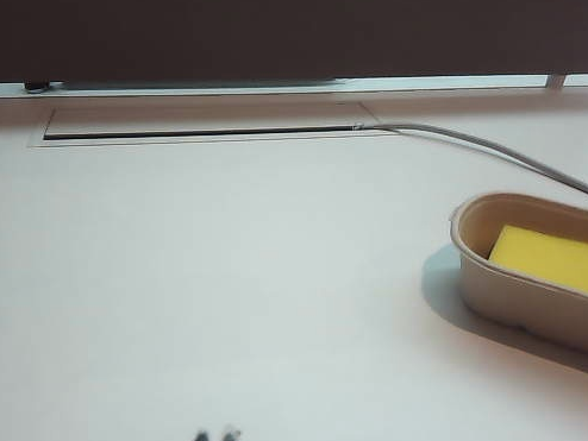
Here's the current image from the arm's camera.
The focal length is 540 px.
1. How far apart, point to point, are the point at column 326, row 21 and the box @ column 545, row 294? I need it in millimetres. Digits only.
460
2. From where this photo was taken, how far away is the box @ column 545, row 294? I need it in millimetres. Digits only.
303
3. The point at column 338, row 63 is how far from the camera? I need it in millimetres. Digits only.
689
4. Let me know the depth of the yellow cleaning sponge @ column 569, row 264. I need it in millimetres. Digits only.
346
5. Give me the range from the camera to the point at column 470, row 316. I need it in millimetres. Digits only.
346
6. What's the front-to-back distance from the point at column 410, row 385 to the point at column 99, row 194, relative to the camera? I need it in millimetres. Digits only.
162
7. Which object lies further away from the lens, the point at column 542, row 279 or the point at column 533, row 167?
point at column 533, row 167
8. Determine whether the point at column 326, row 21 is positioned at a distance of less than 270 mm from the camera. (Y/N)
N
